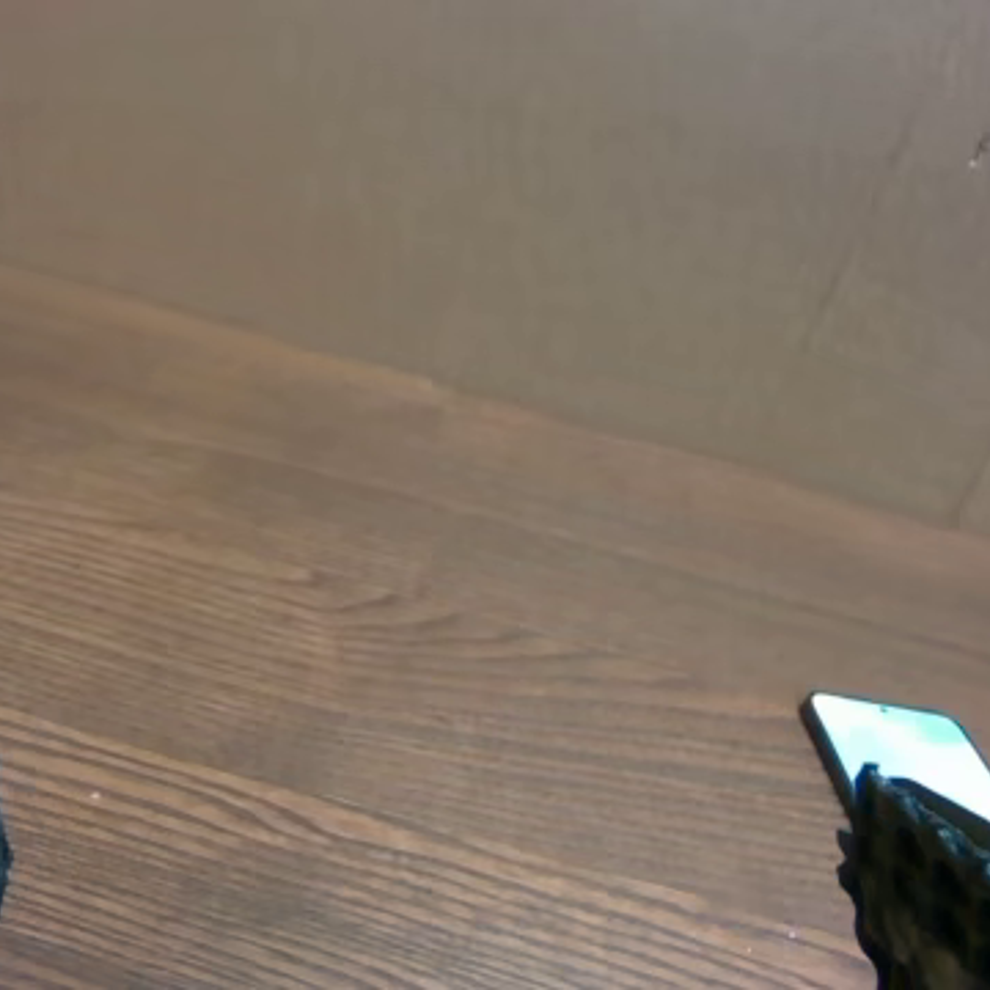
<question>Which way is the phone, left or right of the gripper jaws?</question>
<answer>right</answer>
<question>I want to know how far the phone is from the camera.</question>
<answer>roughly 38.2 centimeters</answer>
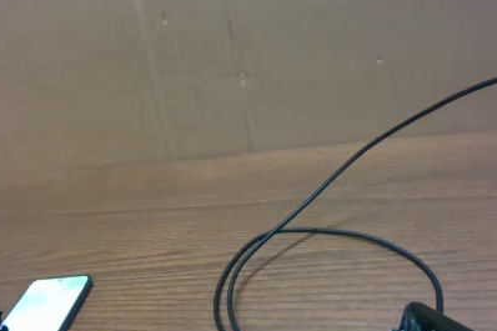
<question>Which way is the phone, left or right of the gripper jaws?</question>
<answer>left</answer>
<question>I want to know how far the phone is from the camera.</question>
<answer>roughly 39.1 centimeters</answer>
